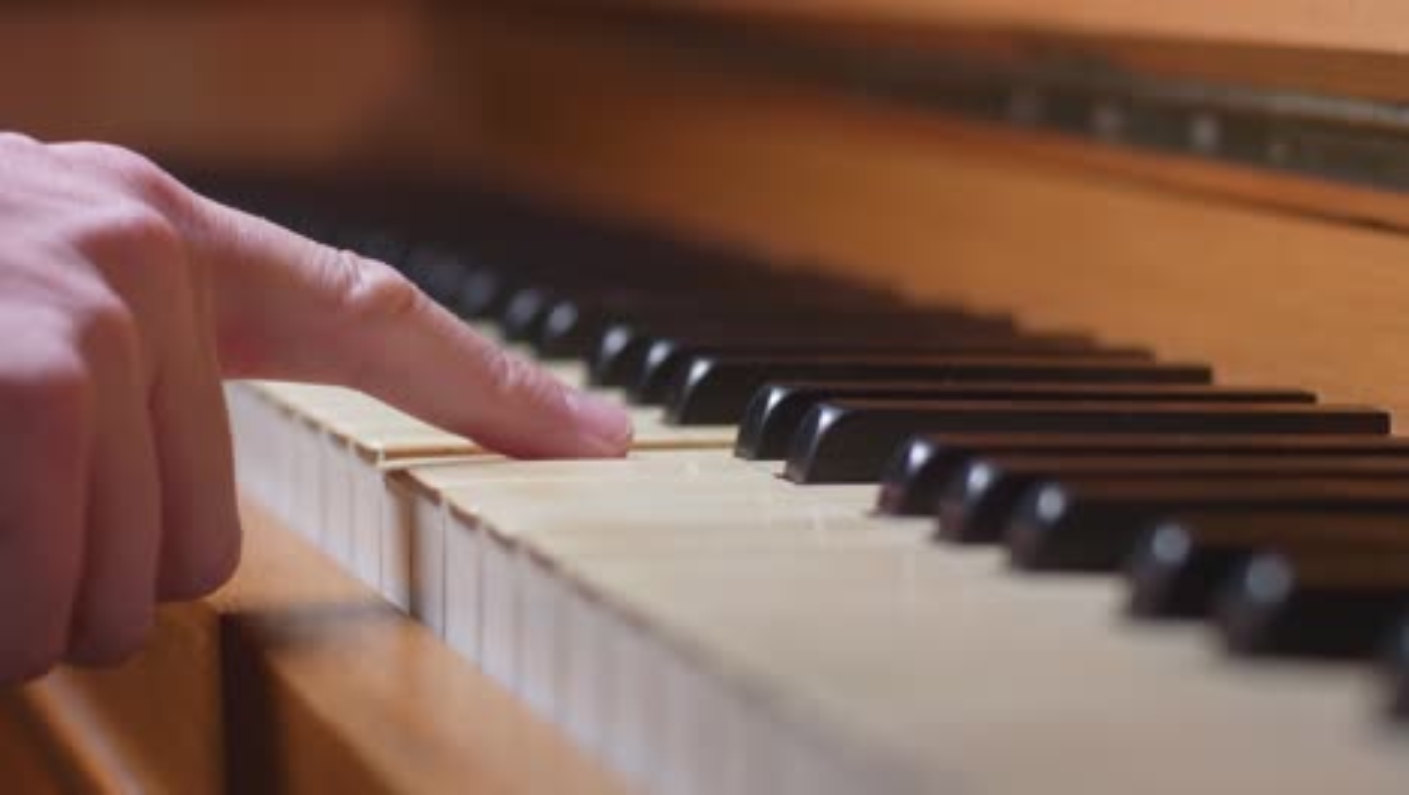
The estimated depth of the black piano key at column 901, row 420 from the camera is 57.2 centimetres.
